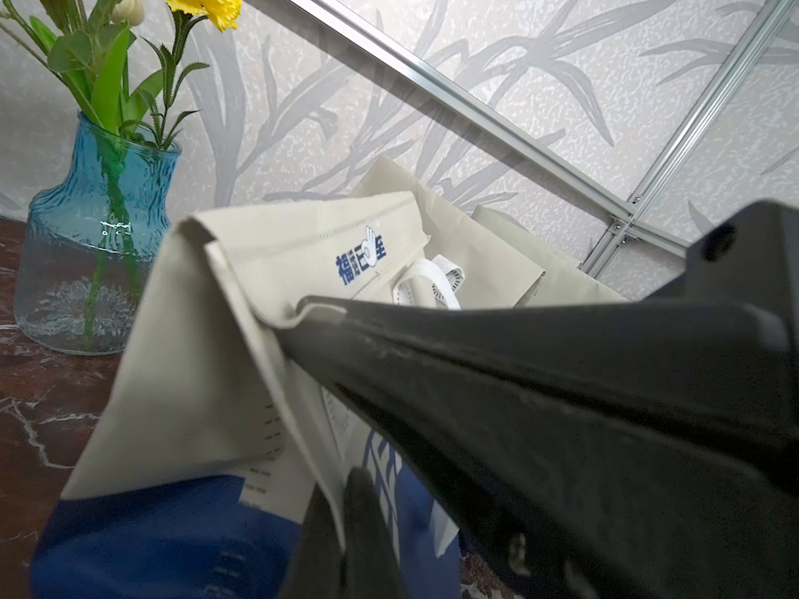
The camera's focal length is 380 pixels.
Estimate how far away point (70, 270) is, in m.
0.329
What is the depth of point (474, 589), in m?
0.344
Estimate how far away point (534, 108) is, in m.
0.695
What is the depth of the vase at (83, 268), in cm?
32.5
